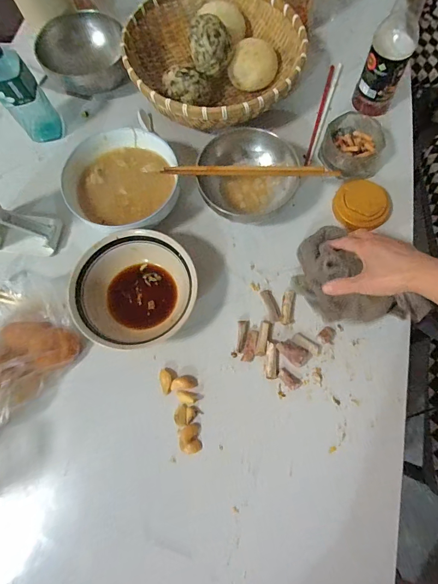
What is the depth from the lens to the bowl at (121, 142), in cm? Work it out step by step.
Opposite edges: (60, 177), (177, 178)
Actual size across the view ≈ 18.6 cm
Apparent size = √((177 − 60)² + (178 − 177)²) = 117 px
Focal length ≈ 350 px
Depth = focal length × actual size ÷ apparent size = 350 × 18.6 ÷ 117 = 55.6 cm
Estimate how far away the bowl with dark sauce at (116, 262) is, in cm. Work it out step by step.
Opposite edges: (68, 288), (198, 288)
Actual size across the view ≈ 18.9 cm
Apparent size = 198 − 68 = 130 px
Depth = focal length × actual size ÷ apparent size = 350 × 18.9 ÷ 130 = 50.9 cm
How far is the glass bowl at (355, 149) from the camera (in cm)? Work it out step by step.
Opposite edges: (320, 146), (386, 145)
Actual size across the view ≈ 11.2 cm
Apparent size = √((386 − 320)² + (146 − 145)²) = 66 px
Depth = focal length × actual size ÷ apparent size = 350 × 11.2 ÷ 66 = 59.4 cm
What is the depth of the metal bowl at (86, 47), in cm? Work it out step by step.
Opposite edges: (34, 53), (121, 53)
Actual size across the view ≈ 15.6 cm
Apparent size = 121 − 34 = 87 px
Depth = focal length × actual size ÷ apparent size = 350 × 15.6 ÷ 87 = 62.8 cm
